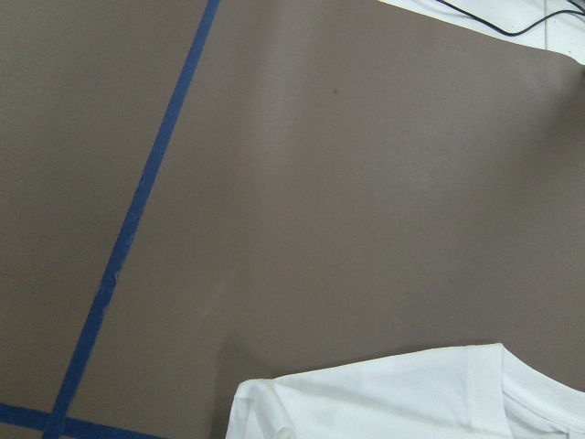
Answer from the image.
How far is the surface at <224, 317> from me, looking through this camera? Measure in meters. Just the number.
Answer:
0.281
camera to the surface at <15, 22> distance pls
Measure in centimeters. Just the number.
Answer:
32.5
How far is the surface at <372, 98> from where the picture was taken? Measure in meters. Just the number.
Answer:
0.362
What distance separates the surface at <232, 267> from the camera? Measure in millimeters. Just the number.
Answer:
293
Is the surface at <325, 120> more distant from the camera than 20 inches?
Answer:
No.
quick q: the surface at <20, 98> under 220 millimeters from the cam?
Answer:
No.
